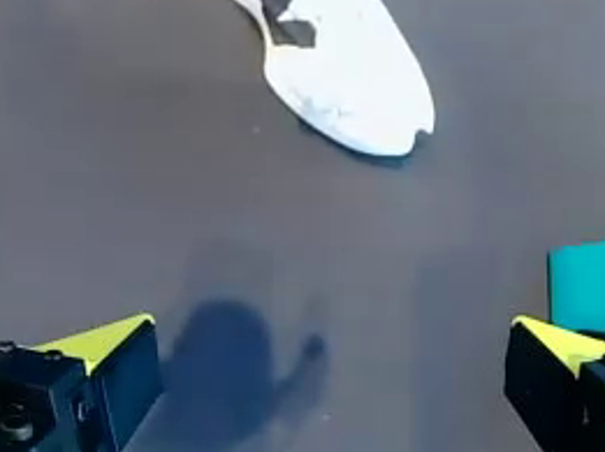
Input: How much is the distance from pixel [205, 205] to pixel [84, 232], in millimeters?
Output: 109 millimeters.
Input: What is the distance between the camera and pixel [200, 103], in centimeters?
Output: 41 centimeters.
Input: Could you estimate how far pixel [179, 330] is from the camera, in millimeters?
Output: 395 millimeters.
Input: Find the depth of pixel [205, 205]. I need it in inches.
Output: 16 inches.
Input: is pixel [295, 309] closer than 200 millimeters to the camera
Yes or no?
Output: No.
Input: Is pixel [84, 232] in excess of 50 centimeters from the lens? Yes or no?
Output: No.
